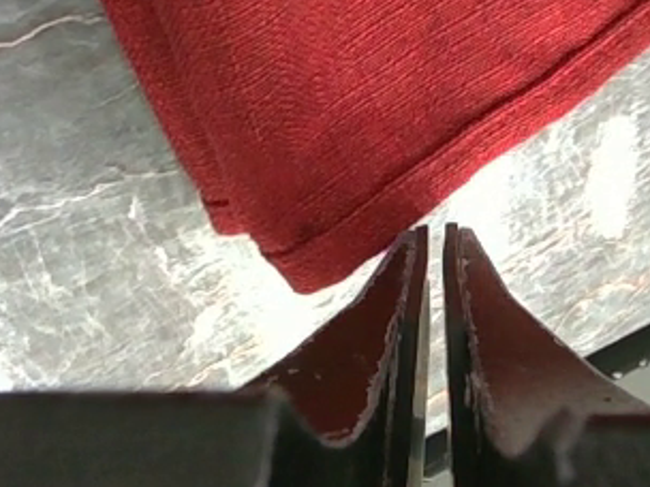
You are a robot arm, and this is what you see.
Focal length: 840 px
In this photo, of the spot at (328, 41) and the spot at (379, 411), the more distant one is the spot at (328, 41).
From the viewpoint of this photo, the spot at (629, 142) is 21 centimetres away.
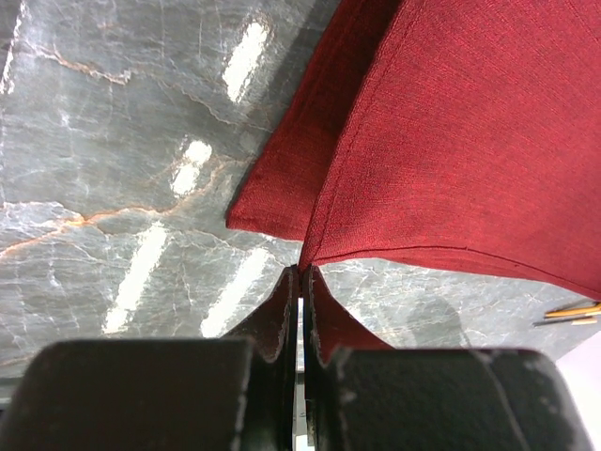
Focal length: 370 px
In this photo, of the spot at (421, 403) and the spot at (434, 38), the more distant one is the spot at (434, 38).
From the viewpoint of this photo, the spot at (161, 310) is 21 centimetres away.
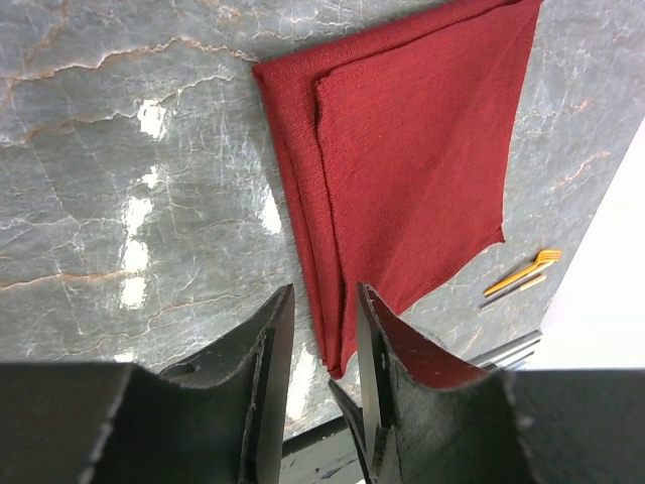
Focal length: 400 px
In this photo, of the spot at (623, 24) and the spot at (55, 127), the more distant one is the spot at (623, 24).
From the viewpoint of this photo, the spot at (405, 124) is 27 centimetres away.
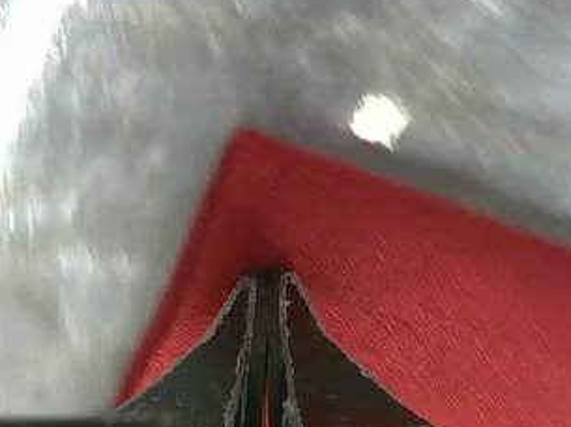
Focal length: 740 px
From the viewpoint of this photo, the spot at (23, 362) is 18 centimetres away.
